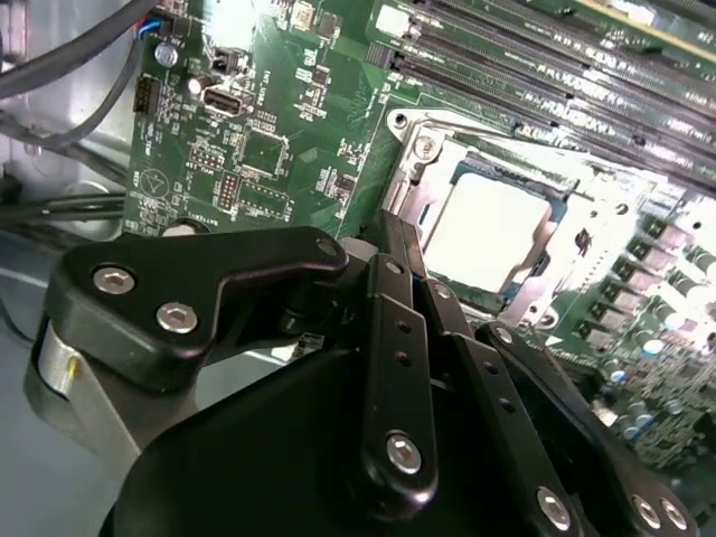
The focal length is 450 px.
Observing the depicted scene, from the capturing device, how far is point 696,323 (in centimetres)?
19.5

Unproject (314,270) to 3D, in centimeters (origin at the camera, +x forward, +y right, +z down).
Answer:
(10.8, -1.0, 0.1)

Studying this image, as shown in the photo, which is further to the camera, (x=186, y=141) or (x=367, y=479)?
(x=186, y=141)

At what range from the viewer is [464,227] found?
17.4cm

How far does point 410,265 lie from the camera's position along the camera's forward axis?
0.142 meters

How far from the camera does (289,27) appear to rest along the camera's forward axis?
0.154 metres

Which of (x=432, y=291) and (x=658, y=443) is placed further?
(x=658, y=443)

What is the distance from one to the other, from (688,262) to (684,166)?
44 mm

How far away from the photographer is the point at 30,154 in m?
0.199

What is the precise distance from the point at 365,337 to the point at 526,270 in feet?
0.369

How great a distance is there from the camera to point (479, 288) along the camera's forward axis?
0.611 feet

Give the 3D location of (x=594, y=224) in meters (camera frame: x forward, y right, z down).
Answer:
(0.175, 0.094, -0.016)

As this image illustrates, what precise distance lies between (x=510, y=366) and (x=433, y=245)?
0.076m

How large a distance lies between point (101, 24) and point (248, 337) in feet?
0.326

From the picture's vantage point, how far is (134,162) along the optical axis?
18.0 centimetres

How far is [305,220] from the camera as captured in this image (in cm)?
18.6

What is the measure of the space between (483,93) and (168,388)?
0.140 m

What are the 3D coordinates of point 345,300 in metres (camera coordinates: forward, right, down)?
(0.115, -0.003, 0.009)

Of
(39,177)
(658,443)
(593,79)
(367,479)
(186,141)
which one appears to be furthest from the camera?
(658,443)

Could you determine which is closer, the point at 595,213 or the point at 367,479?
the point at 367,479

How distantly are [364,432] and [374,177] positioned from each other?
0.126 meters

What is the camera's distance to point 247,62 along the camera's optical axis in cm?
16.0

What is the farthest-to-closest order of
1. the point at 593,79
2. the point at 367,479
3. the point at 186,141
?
1. the point at 186,141
2. the point at 593,79
3. the point at 367,479
